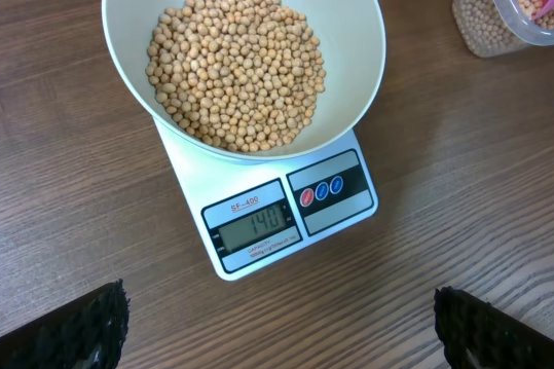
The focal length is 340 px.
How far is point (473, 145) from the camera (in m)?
0.35
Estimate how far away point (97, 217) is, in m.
0.25
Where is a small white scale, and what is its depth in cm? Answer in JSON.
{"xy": [269, 206], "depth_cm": 26.9}
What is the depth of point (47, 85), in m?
0.26
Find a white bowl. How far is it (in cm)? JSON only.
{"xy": [344, 21], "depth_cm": 24.2}
